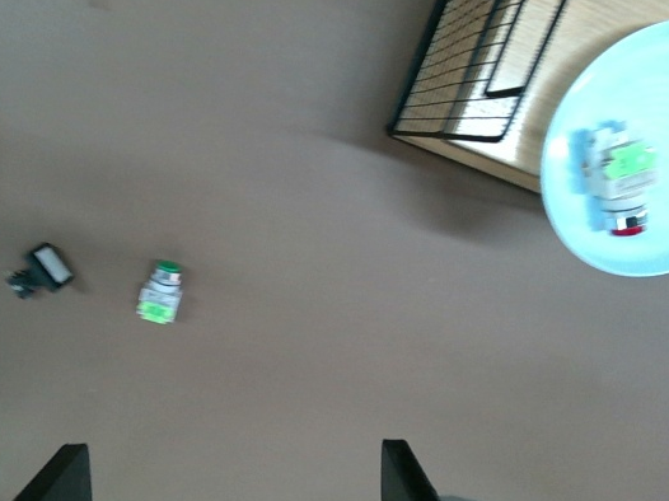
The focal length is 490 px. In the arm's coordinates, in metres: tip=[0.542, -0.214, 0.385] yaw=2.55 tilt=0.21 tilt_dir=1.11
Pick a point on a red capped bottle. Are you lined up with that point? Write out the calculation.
Red capped bottle: pixel (618, 185)
Where the gripper would land: (249, 219)
Offset right in the image ~ 0.269 m
Offset up in the image ~ 0.057 m
Image right, in the arm's axes = (cos(yaw), sin(yaw)) = (cos(2.55), sin(2.55)) = (-0.830, 0.558)
Image up, in the arm's axes = (-sin(yaw), cos(yaw)) = (-0.558, -0.830)
Move = offset right * image right + offset up * image up = 0.269 * (-0.830, 0.558) + 0.057 * (-0.558, -0.830) = (-0.255, 0.103) m
New position = tip + move = (0.542, -0.214) + (-0.255, 0.103) = (0.287, -0.111) m
Distance to move = sqrt((-0.255)**2 + 0.103**2) = 0.275 m
Lined up (within 0.02 m)? 0.275 >= 0.02, so no
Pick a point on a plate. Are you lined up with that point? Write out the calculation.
Plate: pixel (635, 82)
Where the gripper would land: (249, 219)
Offset right in the image ~ 0.287 m
Offset up in the image ~ 0.128 m
Image right, in the arm's axes = (cos(yaw), sin(yaw)) = (cos(2.55), sin(2.55)) = (-0.830, 0.558)
Image up, in the arm's axes = (-sin(yaw), cos(yaw)) = (-0.558, -0.830)
Move = offset right * image right + offset up * image up = 0.287 * (-0.830, 0.558) + 0.128 * (-0.558, -0.830) = (-0.310, 0.054) m
New position = tip + move = (0.542, -0.214) + (-0.310, 0.054) = (0.232, -0.160) m
Distance to move = sqrt((-0.310)**2 + 0.054**2) = 0.315 m
Lined up (within 0.02 m)? 0.315 >= 0.02, so no
